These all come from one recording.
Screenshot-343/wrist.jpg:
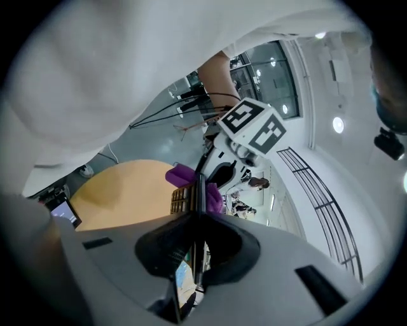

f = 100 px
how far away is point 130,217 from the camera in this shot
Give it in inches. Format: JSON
{"value_in": 11.8}
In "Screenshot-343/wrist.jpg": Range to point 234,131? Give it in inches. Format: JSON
{"value_in": 4.7}
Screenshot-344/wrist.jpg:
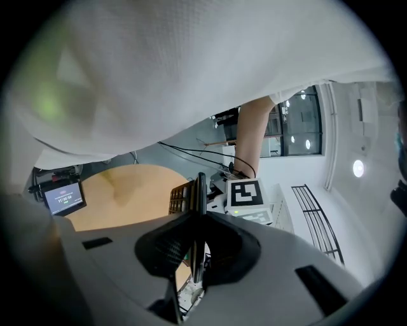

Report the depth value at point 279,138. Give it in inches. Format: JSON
{"value_in": 126.3}
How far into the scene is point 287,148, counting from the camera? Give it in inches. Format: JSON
{"value_in": 121.1}
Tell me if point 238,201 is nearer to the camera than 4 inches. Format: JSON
{"value": false}
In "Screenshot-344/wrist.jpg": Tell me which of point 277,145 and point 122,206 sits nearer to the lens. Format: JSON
{"value": "point 122,206"}
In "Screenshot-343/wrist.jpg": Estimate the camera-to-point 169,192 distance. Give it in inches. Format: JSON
{"value_in": 20.8}
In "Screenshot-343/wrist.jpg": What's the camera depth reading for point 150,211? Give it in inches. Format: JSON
{"value_in": 15.4}
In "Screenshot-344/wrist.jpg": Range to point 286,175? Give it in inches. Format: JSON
{"value_in": 124.4}
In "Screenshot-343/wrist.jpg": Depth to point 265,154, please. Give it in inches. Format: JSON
{"value_in": 5.3}
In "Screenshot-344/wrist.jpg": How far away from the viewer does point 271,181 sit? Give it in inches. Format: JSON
{"value_in": 140.4}
